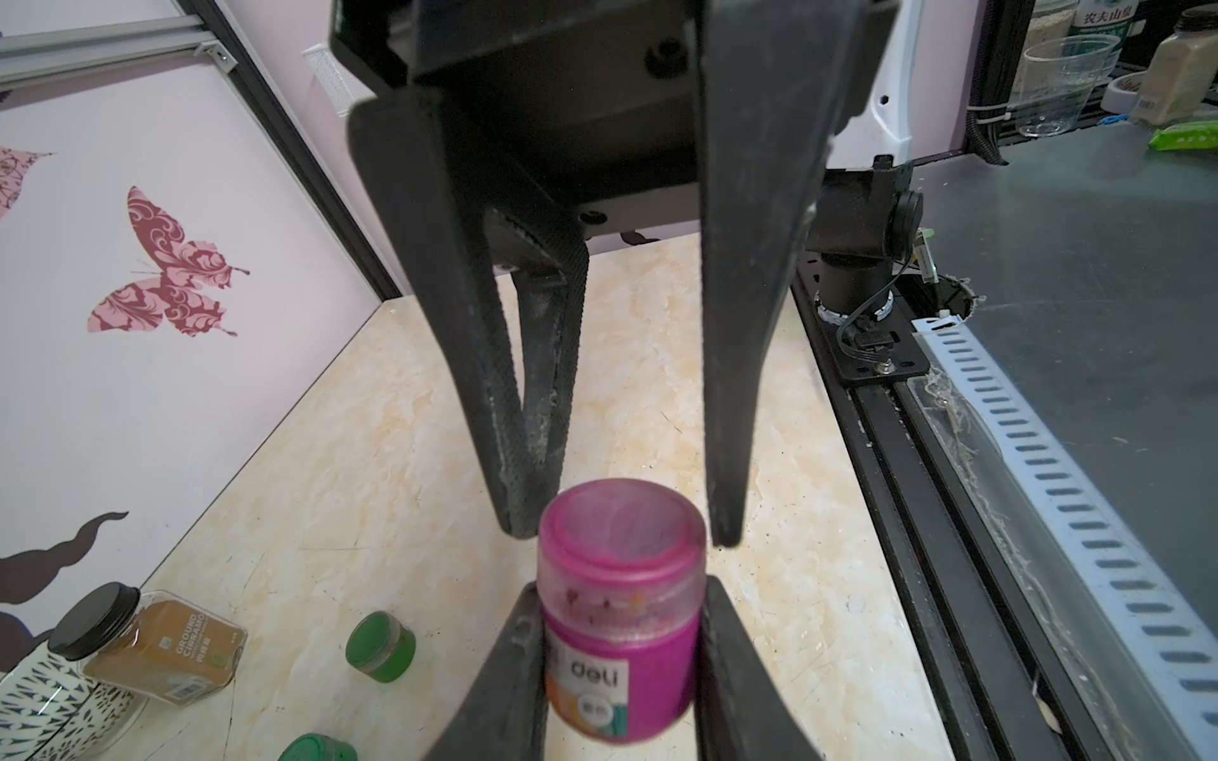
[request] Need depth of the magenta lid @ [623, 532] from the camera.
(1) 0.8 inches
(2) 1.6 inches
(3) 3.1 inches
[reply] 3
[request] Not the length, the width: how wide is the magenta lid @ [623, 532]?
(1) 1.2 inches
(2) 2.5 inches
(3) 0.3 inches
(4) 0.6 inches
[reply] 1
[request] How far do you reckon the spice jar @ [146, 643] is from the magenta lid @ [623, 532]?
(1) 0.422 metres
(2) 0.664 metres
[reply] 1
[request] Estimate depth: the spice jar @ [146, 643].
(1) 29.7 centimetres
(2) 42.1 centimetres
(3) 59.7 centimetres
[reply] 1
